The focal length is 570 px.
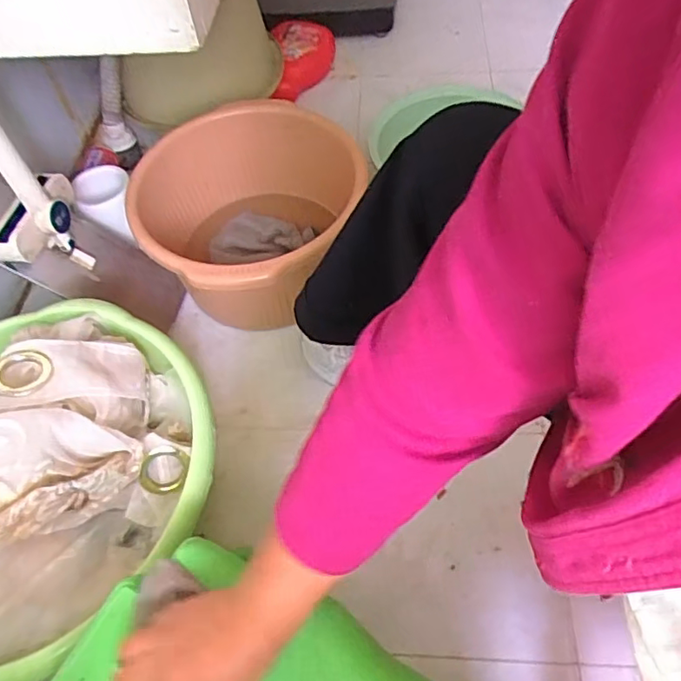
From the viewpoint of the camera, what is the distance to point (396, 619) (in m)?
0.743

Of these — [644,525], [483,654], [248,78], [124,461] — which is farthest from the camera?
[248,78]

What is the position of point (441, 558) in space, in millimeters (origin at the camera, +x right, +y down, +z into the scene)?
(138, 297, 782)

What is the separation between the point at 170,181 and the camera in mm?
1022

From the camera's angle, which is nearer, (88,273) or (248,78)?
(88,273)

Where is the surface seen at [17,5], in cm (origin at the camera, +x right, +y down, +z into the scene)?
(-36.2, -37.5, 64.4)

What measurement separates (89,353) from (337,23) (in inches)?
49.19

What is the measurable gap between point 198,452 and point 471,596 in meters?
0.414

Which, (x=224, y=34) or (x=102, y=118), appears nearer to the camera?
(x=102, y=118)

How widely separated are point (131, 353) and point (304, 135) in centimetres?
52.3

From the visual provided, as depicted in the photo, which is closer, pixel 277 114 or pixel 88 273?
pixel 88 273

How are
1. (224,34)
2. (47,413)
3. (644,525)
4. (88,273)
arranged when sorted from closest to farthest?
1. (644,525)
2. (47,413)
3. (88,273)
4. (224,34)

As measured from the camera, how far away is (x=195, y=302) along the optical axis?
99.5cm

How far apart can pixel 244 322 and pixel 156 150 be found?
0.325m

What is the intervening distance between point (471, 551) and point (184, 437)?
419 millimetres

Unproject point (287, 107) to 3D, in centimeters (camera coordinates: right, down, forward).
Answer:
(-9.3, -40.6, 99.9)

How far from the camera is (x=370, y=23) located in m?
1.632

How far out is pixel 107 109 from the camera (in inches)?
41.95

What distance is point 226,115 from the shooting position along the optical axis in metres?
0.994

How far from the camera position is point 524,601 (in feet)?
2.541

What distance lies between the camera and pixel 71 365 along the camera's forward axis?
659 millimetres

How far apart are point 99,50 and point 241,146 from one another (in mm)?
342

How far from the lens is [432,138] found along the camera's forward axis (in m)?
0.504
